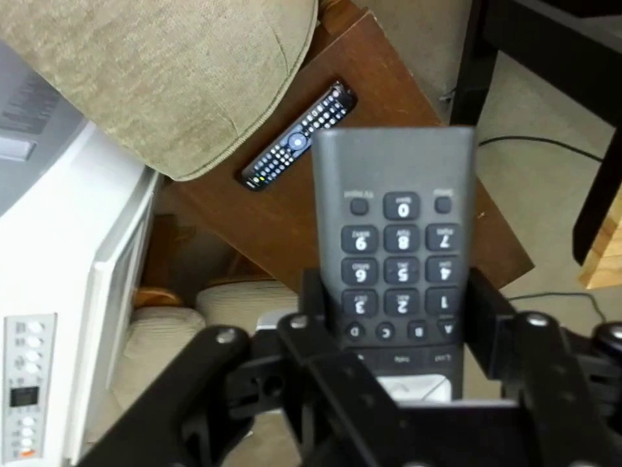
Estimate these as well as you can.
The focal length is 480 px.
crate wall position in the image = No crate wall in view
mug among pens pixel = Not in view
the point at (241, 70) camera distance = 518 mm
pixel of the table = (392, 84)
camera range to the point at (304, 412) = 104 mm
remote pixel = (399, 168)
